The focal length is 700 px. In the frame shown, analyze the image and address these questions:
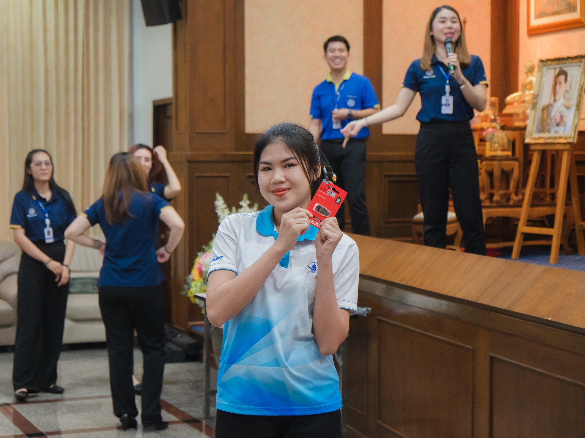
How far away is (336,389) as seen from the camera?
164 centimetres

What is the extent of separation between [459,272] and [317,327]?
5.28ft

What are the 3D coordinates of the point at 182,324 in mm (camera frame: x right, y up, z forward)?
(-1007, -964, 6407)

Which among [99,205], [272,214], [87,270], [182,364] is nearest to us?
[272,214]

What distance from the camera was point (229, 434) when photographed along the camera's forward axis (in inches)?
62.4

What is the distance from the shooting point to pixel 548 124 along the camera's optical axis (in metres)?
4.92

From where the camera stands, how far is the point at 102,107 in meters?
8.04

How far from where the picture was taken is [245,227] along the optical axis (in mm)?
1651

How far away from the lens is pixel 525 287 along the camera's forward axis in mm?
2619

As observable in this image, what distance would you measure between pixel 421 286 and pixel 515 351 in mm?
633

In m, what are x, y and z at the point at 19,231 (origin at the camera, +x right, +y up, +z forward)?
(-1.78, -0.08, 4.56)

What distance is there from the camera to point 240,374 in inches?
61.8

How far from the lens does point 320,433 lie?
1.59m

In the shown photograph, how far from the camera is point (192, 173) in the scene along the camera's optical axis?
603cm

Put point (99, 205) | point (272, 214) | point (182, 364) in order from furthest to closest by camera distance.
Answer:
point (182, 364) → point (99, 205) → point (272, 214)

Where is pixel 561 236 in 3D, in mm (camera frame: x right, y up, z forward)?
(2111, -134, 5549)

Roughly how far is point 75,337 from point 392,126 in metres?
3.61

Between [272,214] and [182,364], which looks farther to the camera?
[182,364]

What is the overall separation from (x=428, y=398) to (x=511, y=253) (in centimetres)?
290

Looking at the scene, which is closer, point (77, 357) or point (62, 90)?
point (77, 357)

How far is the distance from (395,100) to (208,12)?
206cm

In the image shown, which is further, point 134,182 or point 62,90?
point 62,90

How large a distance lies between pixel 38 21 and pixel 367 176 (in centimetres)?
404
